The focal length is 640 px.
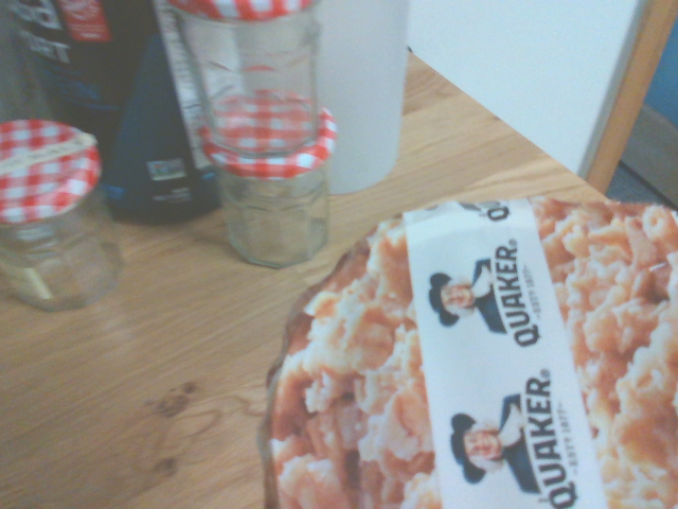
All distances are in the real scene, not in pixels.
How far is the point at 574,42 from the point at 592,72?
3.94 inches

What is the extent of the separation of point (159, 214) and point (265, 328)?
0.440 ft

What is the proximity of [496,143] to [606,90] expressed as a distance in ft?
2.23

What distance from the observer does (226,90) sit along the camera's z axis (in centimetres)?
36.8

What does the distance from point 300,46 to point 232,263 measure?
166 millimetres

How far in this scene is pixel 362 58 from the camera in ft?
1.48

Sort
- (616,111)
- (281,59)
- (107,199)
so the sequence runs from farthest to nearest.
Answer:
(616,111)
(107,199)
(281,59)

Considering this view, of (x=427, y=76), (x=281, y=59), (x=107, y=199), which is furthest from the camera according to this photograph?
(x=427, y=76)

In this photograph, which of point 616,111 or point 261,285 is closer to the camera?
point 261,285

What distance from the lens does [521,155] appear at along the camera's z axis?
1.872ft

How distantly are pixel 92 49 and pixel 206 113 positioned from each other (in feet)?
0.25

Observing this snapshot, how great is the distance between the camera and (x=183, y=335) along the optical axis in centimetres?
40.7

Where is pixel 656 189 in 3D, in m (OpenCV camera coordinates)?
(0.893, -0.169, 1.836)

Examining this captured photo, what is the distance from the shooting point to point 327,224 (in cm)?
47.6

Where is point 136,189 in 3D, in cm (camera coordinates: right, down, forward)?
(-14.7, -4.3, 46.5)

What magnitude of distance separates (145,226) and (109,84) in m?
0.12

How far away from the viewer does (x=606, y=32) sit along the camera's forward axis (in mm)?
1029

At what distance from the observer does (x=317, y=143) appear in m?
0.41

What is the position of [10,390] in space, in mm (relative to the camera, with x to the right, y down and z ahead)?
(-194, 83, 380)

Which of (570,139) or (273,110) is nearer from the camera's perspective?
(273,110)

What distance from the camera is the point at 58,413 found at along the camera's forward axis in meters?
0.37

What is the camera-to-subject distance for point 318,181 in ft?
1.41

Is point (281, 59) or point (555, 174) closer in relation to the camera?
point (281, 59)
